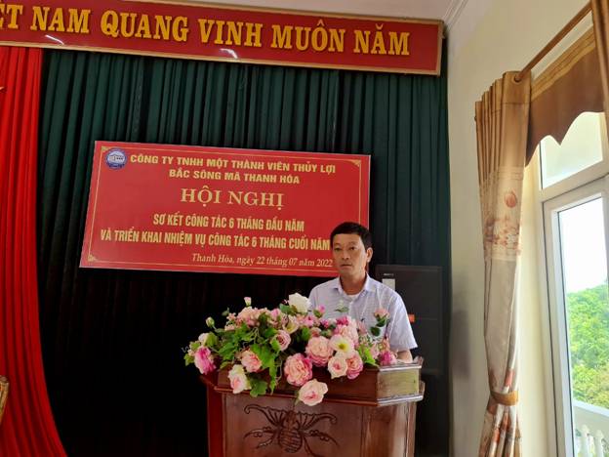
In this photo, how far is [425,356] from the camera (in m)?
2.64

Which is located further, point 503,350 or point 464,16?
point 464,16

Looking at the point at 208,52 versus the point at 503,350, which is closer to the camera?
the point at 503,350

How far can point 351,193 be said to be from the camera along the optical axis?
10.2 ft

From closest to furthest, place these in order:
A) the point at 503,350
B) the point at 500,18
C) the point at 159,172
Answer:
the point at 503,350 < the point at 500,18 < the point at 159,172

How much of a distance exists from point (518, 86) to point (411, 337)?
1.33 meters

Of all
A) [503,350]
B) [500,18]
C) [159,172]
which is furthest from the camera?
[159,172]

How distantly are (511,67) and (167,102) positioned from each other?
2.30 meters

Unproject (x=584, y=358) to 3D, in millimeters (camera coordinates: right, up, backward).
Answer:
(1240, -578, -1999)

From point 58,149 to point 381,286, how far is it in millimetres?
2487

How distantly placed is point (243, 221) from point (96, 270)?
1.04m

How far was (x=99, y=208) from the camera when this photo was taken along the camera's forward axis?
302 cm

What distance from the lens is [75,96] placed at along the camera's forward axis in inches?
129

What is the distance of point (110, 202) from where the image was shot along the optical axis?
3.03 meters

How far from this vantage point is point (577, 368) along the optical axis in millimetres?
2059

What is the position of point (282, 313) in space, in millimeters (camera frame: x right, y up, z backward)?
(-60, -233, -1231)

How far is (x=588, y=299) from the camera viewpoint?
6.43 feet

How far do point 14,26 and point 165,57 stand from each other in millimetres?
1093

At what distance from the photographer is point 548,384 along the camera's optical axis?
2225 mm

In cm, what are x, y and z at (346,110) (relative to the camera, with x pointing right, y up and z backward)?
(31, 87, -334)

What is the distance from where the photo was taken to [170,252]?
119 inches

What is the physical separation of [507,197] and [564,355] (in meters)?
0.80
